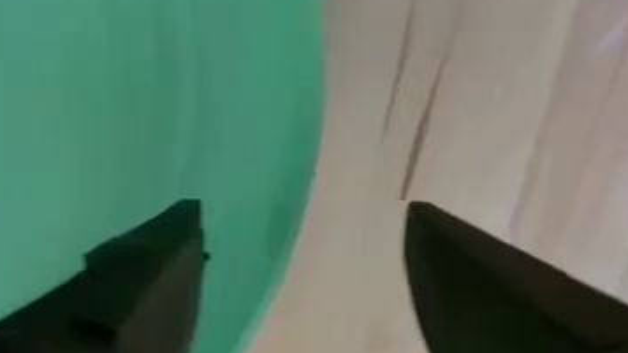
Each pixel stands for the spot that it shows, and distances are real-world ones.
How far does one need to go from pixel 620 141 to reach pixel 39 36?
6.27 inches

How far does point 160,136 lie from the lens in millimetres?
134

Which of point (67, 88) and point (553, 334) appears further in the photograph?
point (67, 88)

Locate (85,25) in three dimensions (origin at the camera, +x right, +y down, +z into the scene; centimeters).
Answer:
(-5.2, -3.4, 12.2)

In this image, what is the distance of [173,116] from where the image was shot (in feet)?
0.437

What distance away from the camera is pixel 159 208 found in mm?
142

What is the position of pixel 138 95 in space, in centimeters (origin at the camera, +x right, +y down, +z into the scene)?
(-4.2, -1.9, 13.0)

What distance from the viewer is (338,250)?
0.169m

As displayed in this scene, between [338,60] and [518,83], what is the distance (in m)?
0.050

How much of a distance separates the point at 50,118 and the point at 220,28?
47mm

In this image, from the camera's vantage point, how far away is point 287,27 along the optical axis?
127 mm

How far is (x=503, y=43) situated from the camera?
0.153 m

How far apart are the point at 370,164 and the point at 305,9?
0.162 feet

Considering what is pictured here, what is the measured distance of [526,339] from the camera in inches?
2.77

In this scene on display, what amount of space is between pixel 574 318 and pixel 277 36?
84 mm

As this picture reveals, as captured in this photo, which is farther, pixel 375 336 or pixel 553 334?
pixel 375 336

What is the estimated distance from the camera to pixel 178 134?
135mm

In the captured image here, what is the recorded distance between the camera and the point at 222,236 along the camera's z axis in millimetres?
143

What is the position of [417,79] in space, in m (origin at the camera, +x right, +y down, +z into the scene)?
(0.026, -0.025, 0.152)

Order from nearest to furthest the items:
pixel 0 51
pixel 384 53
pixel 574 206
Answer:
1. pixel 0 51
2. pixel 384 53
3. pixel 574 206

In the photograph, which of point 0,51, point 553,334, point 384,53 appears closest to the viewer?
point 553,334

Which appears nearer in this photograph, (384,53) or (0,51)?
(0,51)
